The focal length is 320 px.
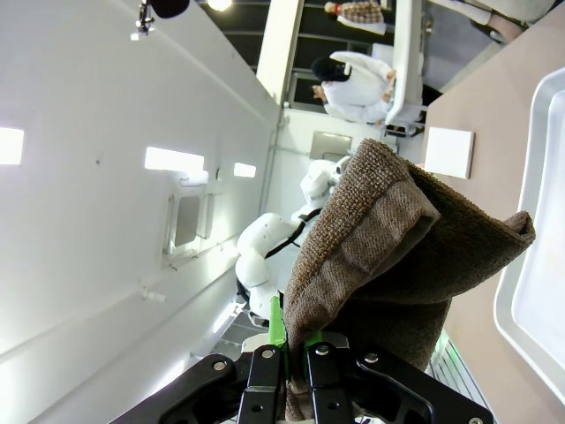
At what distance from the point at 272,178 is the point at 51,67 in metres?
4.463

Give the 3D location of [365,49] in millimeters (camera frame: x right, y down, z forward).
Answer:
(1492, -3023, 5137)

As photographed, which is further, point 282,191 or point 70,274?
point 282,191

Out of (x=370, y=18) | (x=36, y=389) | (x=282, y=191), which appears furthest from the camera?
(x=282, y=191)

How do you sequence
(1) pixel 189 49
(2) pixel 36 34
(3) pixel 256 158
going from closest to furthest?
(2) pixel 36 34 < (1) pixel 189 49 < (3) pixel 256 158

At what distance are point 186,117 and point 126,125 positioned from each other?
2.726 ft

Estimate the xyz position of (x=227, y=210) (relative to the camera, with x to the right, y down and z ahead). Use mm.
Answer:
(-703, -98, 4115)

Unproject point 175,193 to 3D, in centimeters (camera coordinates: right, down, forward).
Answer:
(-98.9, -22.6, 288.0)

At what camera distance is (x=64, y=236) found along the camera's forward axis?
1.678 metres

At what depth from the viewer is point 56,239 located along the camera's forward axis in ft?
5.273

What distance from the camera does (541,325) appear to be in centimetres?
29.2

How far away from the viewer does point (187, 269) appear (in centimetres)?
333.1

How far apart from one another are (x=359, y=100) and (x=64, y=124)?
1.979m

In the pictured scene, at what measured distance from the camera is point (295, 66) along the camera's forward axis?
541.5 cm

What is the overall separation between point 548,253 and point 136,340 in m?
2.953

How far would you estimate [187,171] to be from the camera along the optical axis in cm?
302.0

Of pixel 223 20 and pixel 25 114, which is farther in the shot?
pixel 223 20

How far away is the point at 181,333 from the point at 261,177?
2798mm

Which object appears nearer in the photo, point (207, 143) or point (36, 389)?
point (36, 389)

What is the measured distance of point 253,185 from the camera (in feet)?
16.236

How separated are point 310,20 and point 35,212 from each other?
5567 millimetres

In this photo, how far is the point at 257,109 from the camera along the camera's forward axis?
4.416 m

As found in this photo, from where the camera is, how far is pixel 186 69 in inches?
102.35
